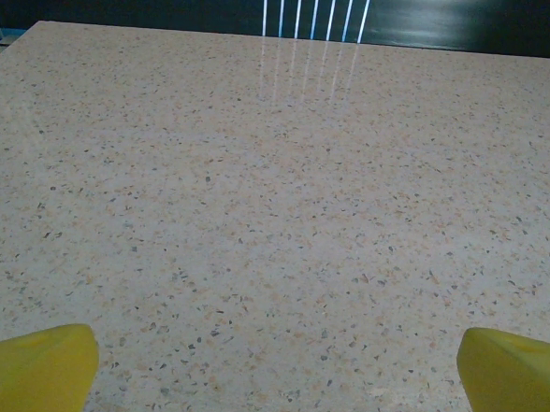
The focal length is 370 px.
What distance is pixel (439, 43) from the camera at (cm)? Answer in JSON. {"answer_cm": 43}
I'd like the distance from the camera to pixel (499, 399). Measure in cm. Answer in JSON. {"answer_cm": 7}
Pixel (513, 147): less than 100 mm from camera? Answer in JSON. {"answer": false}
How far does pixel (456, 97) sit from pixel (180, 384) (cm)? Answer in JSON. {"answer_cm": 35}
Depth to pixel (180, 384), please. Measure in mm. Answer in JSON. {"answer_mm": 158}
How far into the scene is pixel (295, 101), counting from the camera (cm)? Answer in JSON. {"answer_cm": 33}
